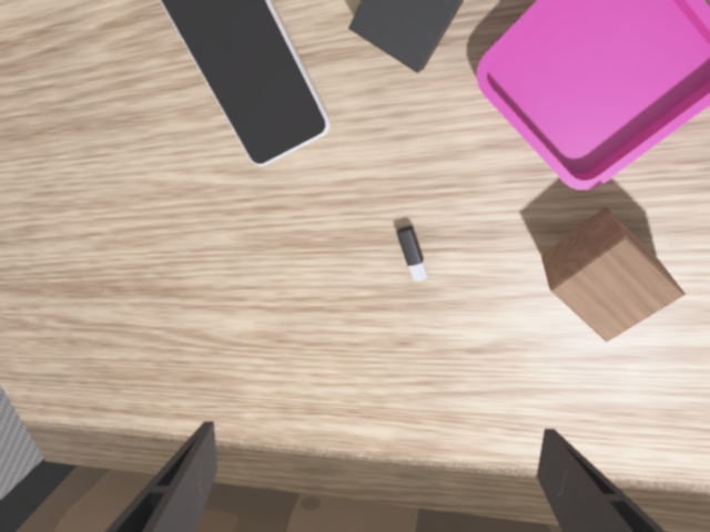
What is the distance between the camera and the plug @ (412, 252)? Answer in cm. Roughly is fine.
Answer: Approximately 38 cm
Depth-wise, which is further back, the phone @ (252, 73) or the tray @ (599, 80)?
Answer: The phone
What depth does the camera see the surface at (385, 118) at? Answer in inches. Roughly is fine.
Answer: Approximately 14 in
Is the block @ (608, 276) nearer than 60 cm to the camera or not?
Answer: Yep
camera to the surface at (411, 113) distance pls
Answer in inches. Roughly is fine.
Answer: Approximately 13 in
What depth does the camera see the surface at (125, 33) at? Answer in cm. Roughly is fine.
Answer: Approximately 36 cm
